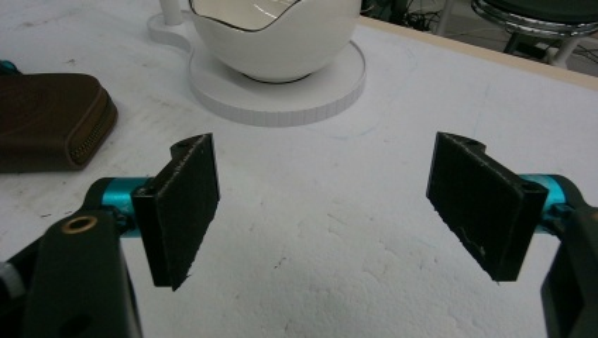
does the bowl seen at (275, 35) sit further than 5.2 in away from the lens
yes
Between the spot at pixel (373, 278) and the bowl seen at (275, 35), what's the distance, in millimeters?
The distance is about 161 mm.
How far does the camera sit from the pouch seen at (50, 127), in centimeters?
About 19.5 cm from the camera.
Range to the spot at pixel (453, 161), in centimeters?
Looks like 9.7 cm.
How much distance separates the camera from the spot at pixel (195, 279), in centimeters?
That's 16.0 cm.
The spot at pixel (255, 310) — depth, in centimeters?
Close to 15.0 cm.
